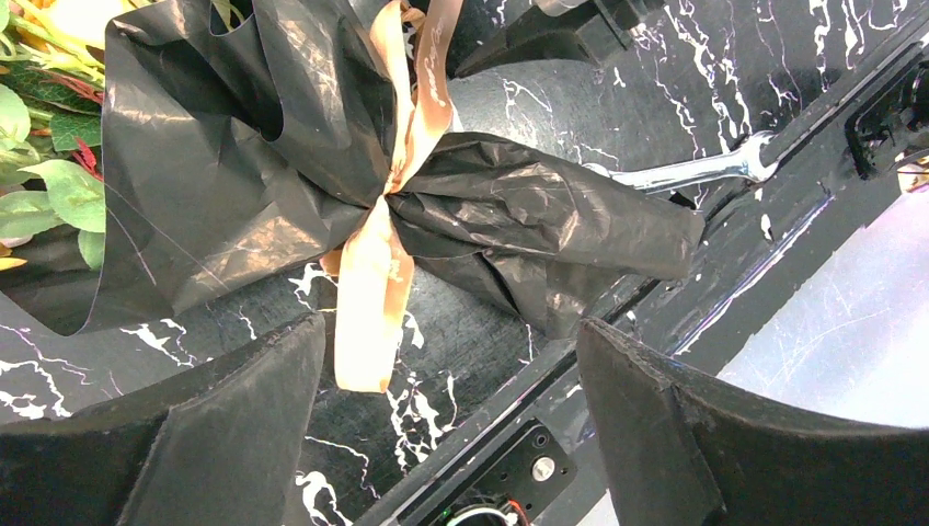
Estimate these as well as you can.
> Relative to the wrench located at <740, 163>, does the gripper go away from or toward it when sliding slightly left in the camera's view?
away from
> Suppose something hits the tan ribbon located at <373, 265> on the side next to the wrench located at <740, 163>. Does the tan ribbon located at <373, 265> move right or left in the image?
left
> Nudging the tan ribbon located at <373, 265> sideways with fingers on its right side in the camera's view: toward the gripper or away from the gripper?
away from the gripper
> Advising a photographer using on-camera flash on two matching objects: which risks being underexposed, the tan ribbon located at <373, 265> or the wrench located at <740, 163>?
the wrench
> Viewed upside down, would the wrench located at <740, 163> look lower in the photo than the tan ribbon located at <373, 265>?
yes
